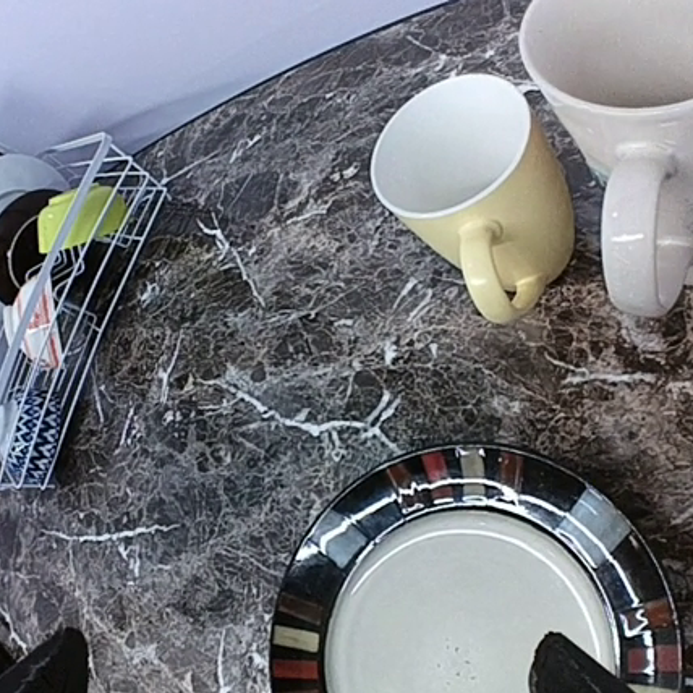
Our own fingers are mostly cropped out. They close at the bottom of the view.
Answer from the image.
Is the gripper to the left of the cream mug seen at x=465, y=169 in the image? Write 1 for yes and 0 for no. 1
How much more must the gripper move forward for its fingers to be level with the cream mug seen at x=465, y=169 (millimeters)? about 214 mm
